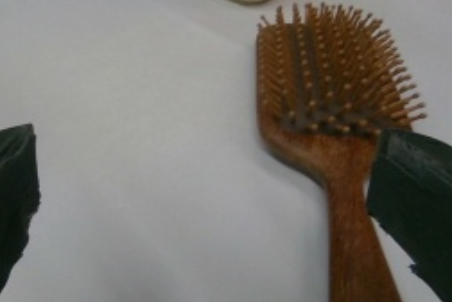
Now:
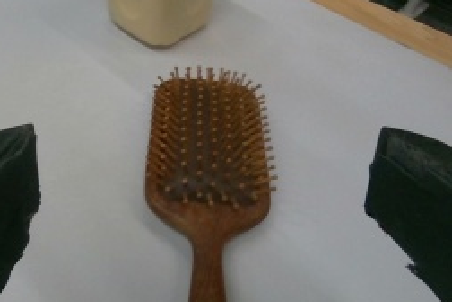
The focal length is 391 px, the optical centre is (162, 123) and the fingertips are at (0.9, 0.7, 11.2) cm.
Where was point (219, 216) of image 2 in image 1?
[354, 149]
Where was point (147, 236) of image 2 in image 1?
[265, 177]
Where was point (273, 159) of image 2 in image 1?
[414, 87]
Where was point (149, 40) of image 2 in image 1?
out of view
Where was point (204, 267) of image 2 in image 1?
[346, 200]
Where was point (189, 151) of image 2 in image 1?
[313, 84]
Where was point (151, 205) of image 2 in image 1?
[268, 140]
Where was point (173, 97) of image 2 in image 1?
[285, 35]
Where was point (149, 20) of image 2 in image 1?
out of view
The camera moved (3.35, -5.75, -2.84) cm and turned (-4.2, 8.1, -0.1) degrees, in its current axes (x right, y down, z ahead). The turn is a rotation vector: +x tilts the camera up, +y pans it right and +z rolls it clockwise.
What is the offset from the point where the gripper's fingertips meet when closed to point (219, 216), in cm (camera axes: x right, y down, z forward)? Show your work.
In image 1: (354, 149)
Lens distortion: small
Without the rotation = (354, 149) rotated by (4.2, -8.1, 0.1) degrees = (289, 120)
Disparity in y = 120 - 216 = -96 px
Pixels from centre = 120 - 123 = -3 px
Depth = (focal length * move down - pixels from centre * move ahead) / disparity = (391 * (-5.75) - (-3) * (-2.84)) / (-96) = (-2248.25 - 8.52) / (-96) = -2256.77 / (-96) = 23.5 cm
Right of the camera = (x - centre x) * depth / focal length = (219 - 162) * 23.5 / 391 = 3.4 cm
Down from the camera = (y - centre y) * depth / focal length = (216 - 123) * 23.5 / 391 = 5.6 cm
From the fingertips = (right, down, depth) - fingertips = (3.4, 5.6, 23.5) - (0.9, 0.7, 11.2) = (2.5, 4.9, 12.3) cm
Between the fingers? no
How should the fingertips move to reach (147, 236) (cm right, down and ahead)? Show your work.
In image 1: (265, 177)
Lens distortion: small
Without the rotation = (265, 177) rotated by (4.2, -8.1, 0.1) degrees = (207, 147)
Disparity in y = 147 - 236 = -89 px
Pixels from centre = 147 - 123 = 24 px
Depth = (focal length * move down - pixels from centre * move ahead) / disparity = (391 * (-5.75) - 24 * (-2.84)) / (-89) = (-2248.25 - (-68.16)) / (-89) = -2180.09 / (-89) = 24.5 cm
Right of the camera = (x - centre x) * depth / focal length = (147 - 162) * 24.5 / 391 = -0.9 cm
Down from the camera = (y - centre y) * depth / focal length = (236 - 123) * 24.5 / 391 = 7.1 cm
From the fingertips = (right, down, depth) - fingertips = (-0.9, 7.1, 24.5) - (0.9, 0.7, 11.2) = (-1.8, 6.4, 13.3) cm
Between the fingers? no
